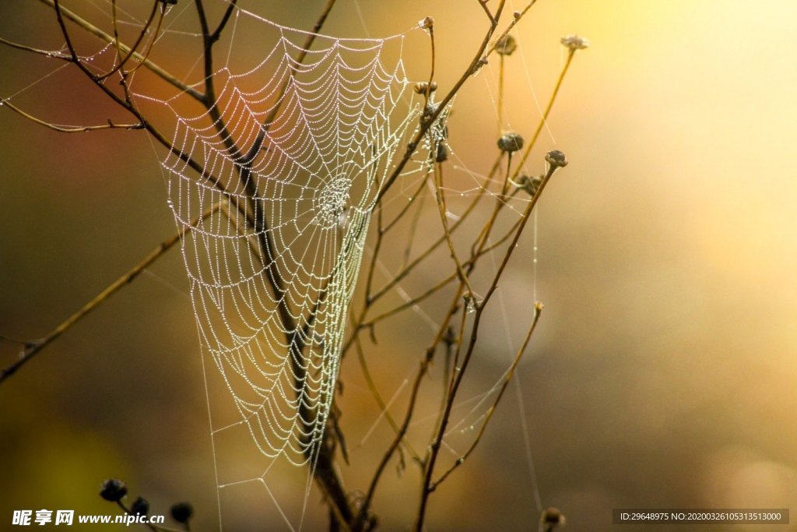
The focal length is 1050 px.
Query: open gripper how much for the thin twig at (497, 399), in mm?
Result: 2 mm
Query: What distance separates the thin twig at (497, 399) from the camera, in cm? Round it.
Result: 53 cm
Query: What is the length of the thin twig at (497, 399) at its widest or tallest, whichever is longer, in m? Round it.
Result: 0.11 m
